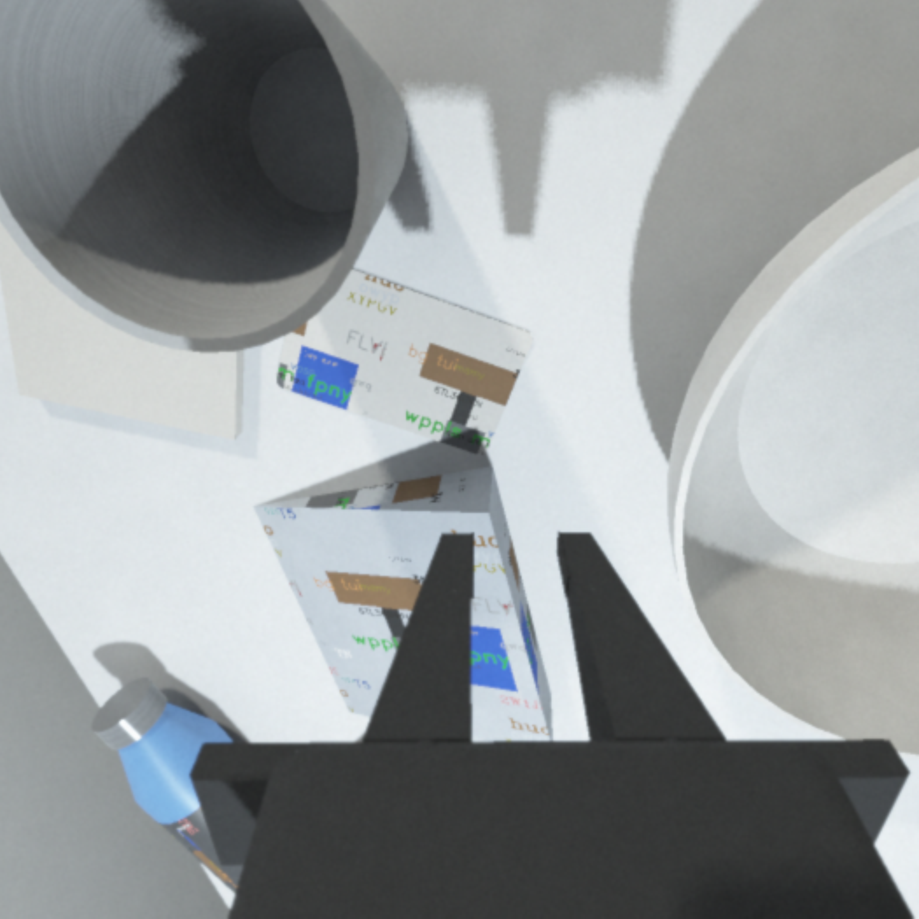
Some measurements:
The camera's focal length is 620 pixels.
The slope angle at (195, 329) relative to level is 81°.
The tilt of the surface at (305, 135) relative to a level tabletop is 0°.
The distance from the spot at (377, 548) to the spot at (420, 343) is 3.4 inches.
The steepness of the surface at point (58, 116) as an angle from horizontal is 83°.
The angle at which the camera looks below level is 60°.
